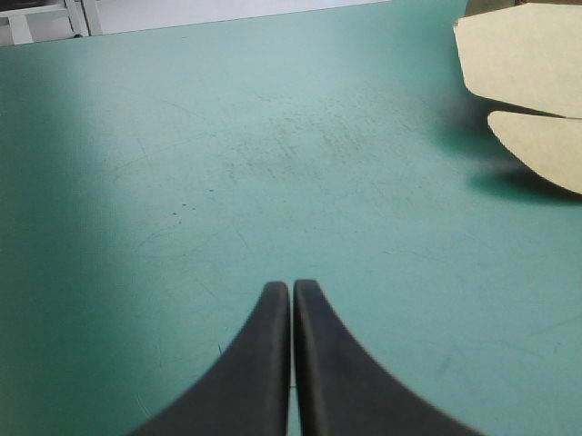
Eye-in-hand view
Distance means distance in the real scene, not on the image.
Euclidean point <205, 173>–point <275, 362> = 36.0 cm
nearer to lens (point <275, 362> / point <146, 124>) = Point <275, 362>
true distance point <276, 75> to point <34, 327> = 41.2 cm
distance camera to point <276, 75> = 59.1 cm
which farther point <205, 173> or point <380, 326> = Point <205, 173>
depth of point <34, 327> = 29.7 cm
